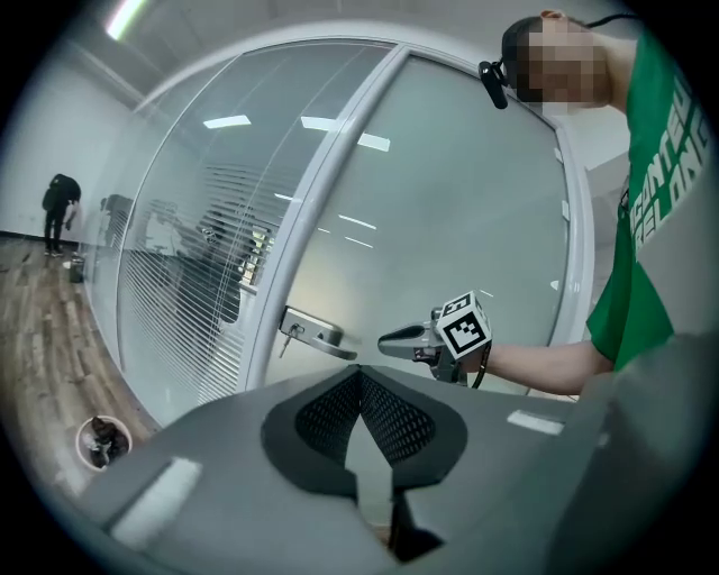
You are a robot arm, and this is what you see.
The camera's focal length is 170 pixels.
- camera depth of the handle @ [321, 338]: 425 mm
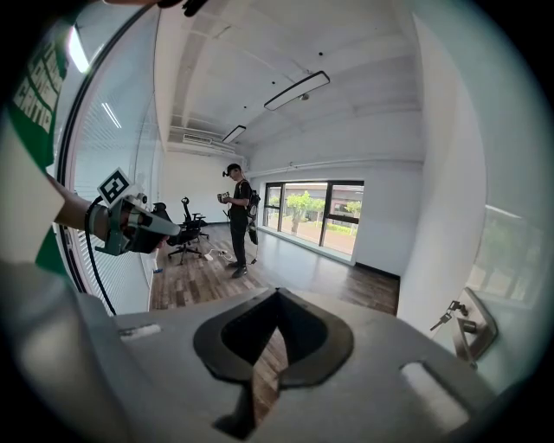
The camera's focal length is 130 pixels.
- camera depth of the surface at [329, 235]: 3125 mm
